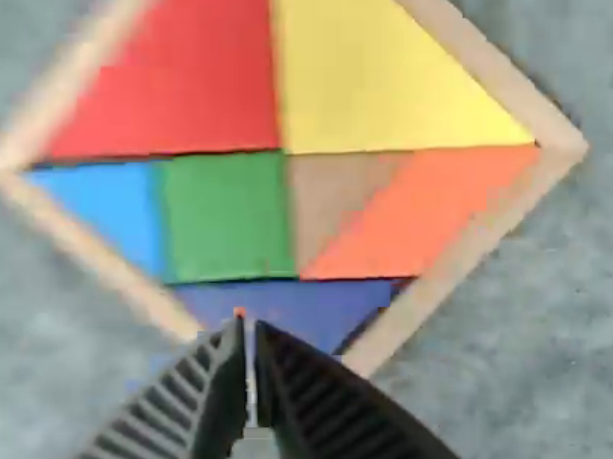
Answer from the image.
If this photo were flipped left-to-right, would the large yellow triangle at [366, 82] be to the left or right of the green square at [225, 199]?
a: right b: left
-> b: left
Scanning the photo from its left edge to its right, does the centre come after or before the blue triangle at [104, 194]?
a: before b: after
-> b: after
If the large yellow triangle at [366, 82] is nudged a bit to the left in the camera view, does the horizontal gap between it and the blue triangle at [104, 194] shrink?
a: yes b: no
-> a: yes
